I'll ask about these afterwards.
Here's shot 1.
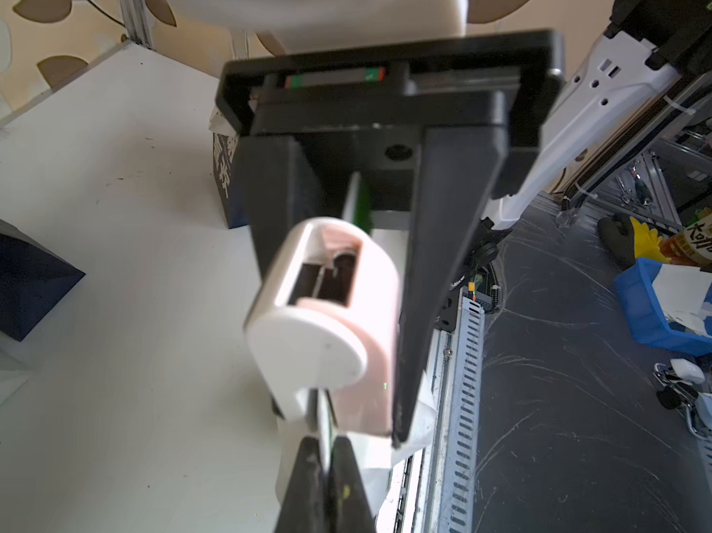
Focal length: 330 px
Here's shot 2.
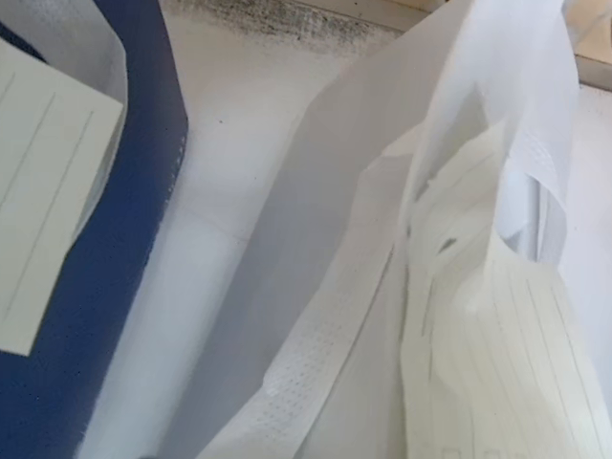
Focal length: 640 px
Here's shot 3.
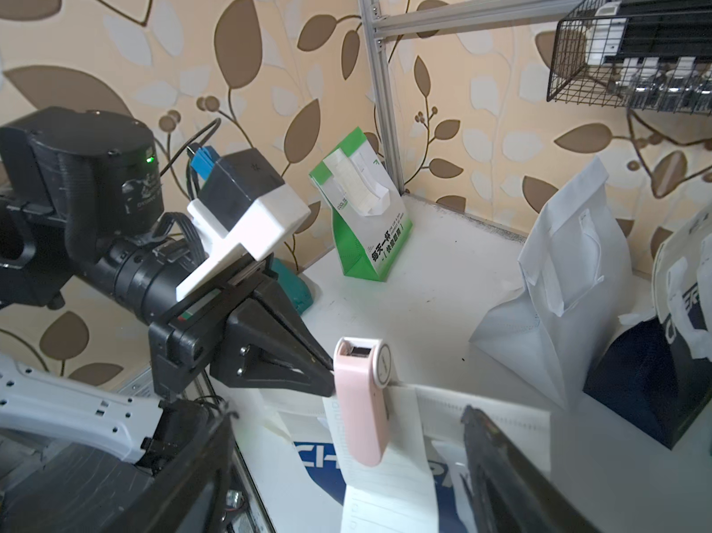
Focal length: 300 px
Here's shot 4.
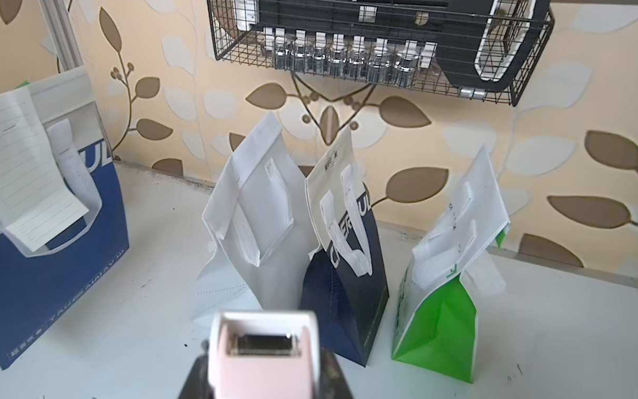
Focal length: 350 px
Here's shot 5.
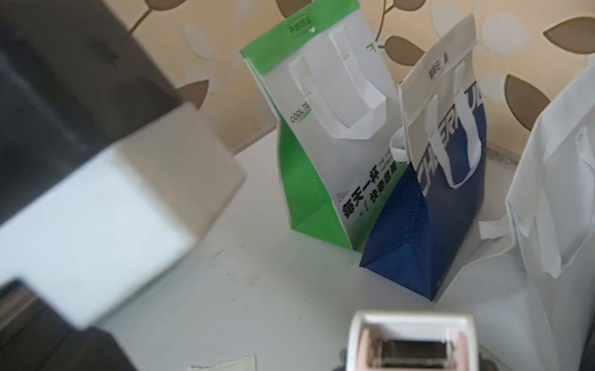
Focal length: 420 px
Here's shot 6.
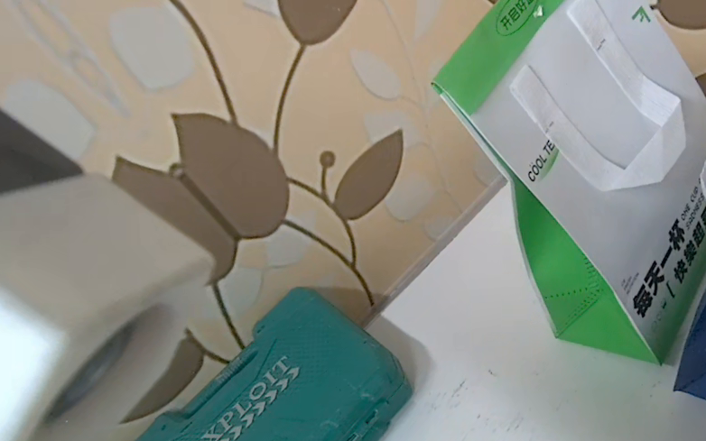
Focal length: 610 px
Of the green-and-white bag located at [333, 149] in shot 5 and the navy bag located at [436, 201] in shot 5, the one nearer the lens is the navy bag.
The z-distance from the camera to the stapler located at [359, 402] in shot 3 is 18 cm.
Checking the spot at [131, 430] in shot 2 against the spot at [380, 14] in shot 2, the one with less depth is the spot at [131, 430] in shot 2.
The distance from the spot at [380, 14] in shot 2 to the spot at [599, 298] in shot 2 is 22 cm.
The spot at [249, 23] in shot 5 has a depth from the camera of 74 cm.
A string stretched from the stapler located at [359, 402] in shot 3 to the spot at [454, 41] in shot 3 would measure 69 cm.
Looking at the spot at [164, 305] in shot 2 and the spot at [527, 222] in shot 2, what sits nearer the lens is the spot at [527, 222] in shot 2.
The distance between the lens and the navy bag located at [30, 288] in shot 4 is 37 cm.
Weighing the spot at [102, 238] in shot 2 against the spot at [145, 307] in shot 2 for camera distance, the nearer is the spot at [102, 238] in shot 2.
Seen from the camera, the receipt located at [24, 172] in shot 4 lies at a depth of 31 cm.
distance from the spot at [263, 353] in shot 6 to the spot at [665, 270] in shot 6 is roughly 40 cm
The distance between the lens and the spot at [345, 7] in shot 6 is 63 cm.
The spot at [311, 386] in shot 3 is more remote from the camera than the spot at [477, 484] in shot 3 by 12 cm.
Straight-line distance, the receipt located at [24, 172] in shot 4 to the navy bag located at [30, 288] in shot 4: 14 cm.
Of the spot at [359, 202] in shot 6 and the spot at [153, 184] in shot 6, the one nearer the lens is the spot at [153, 184] in shot 6.
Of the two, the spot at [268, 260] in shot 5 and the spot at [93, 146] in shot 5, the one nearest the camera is the spot at [93, 146] in shot 5.
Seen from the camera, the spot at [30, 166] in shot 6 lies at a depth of 10 cm.
